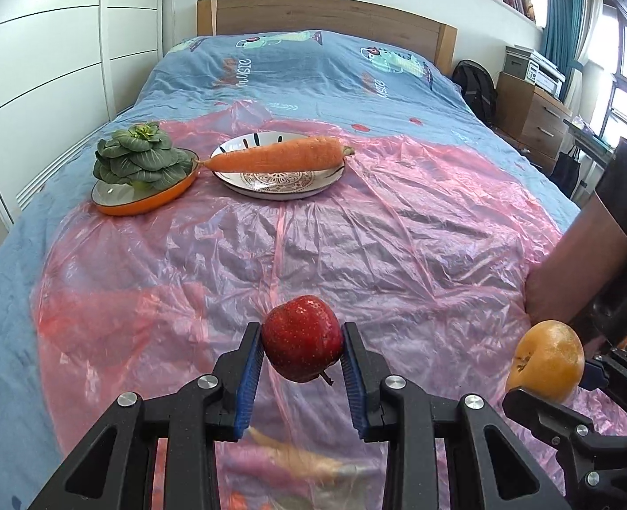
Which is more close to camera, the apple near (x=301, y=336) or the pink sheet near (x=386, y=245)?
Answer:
The apple.
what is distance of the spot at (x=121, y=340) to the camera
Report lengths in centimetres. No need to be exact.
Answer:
16 cm.
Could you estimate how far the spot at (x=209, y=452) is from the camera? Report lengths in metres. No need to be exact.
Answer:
0.05 m.
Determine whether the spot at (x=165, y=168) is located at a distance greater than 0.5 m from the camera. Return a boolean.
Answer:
False
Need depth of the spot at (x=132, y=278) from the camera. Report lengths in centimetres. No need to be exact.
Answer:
20 cm.
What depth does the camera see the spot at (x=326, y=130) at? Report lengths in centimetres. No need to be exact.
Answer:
44 cm.
